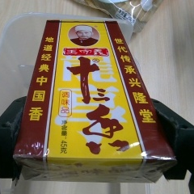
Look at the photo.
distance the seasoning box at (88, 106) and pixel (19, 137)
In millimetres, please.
About 30 millimetres
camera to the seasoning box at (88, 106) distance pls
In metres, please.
About 0.074 metres
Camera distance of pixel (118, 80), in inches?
About 3.4 inches
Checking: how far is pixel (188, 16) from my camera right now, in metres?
About 0.329 metres
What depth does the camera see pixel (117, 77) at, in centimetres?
About 8.8 centimetres
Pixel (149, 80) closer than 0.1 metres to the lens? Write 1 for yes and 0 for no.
0
